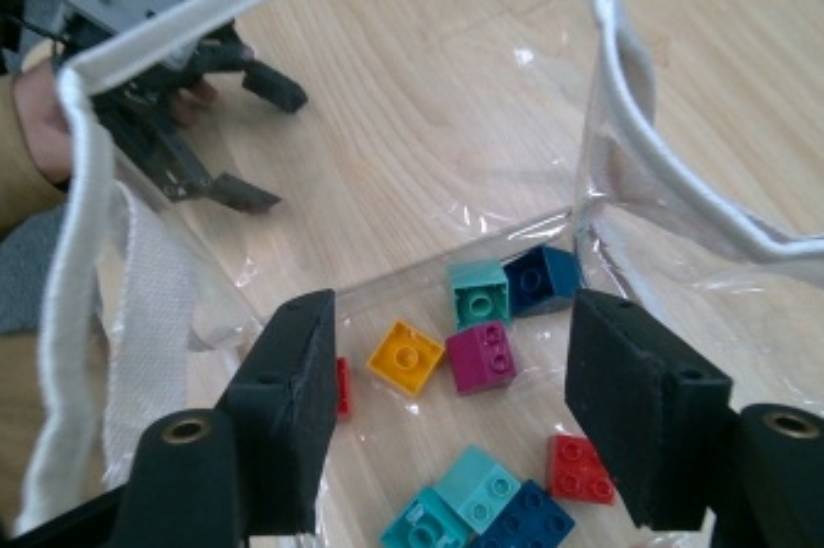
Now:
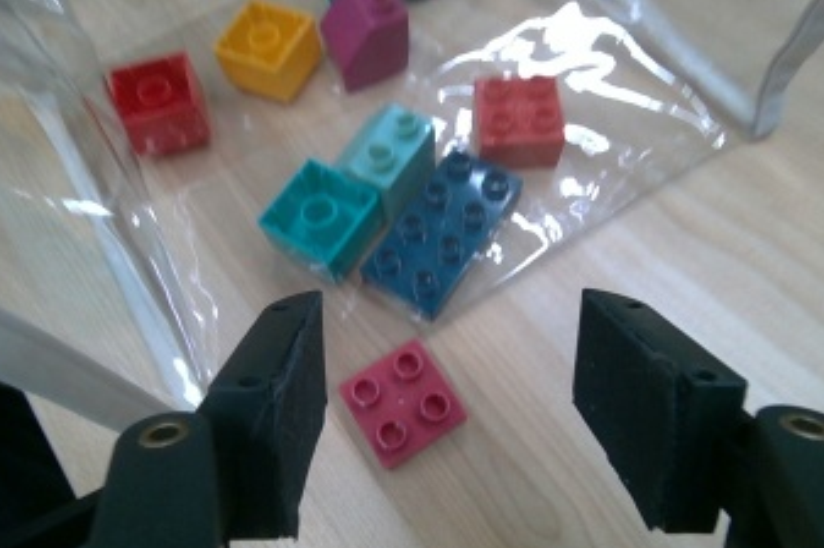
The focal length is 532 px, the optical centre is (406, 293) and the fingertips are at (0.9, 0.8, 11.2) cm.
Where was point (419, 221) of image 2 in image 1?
[496, 546]
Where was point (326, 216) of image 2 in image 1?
[427, 544]
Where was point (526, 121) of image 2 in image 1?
[588, 487]
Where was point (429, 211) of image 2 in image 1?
[504, 538]
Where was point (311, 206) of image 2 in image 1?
[417, 532]
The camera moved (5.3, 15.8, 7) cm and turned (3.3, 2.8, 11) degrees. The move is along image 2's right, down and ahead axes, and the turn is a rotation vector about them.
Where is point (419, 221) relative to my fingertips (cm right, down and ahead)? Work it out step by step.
Same point in image 1: (496, 546)
Lens distortion: small
Corrected for the turn = (496, 546) rotated by (-3.3, -2.8, -11) degrees = (522, 562)
Disparity in y = 562 - 221 = 341 px
Pixels from centre = 562 - 293 = 269 px
Depth = (focal length * move down - pixels from centre * move ahead) / disparity = (532 * 15.8 - 269 * 7) / 341 = (8405.6 - 1883) / 341 = 6522.6 / 341 = 19.1 cm
Right of the camera = (x - centre x) * depth / focal length = (419 - 406) * 19.1 / 532 = 0.5 cm
Down from the camera = (y - centre y) * depth / focal length = (221 - 293) * 19.1 / 532 = -2.6 cm
Offset = (right, down, depth) - fingertips = (0.5, -2.6, 19.1) - (0.9, 0.8, 11.2) = (-0.4, -3.4, 7.9) cm
Between the fingers? no
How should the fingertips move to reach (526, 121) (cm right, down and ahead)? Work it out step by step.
Same point in image 1: (588, 487)
Lens distortion: small
Corrected for the turn = (588, 487) rotated by (-3.3, -2.8, -11) degrees = (599, 482)
Disparity in y = 482 - 121 = 361 px
Pixels from centre = 482 - 293 = 189 px
Depth = (focal length * move down - pixels from centre * move ahead) / disparity = (532 * 15.8 - 189 * 7) / 361 = (8405.6 - 1323) / 361 = 7082.6 / 361 = 19.6 cm
Right of the camera = (x - centre x) * depth / focal length = (526 - 406) * 19.6 / 532 = 4.4 cm
Down from the camera = (y - centre y) * depth / focal length = (121 - 293) * 19.6 / 532 = -6.3 cm
Offset = (right, down, depth) - fingertips = (4.4, -6.3, 19.6) - (0.9, 0.8, 11.2) = (3.5, -7.1, 8.4) cm
Between the fingers? no
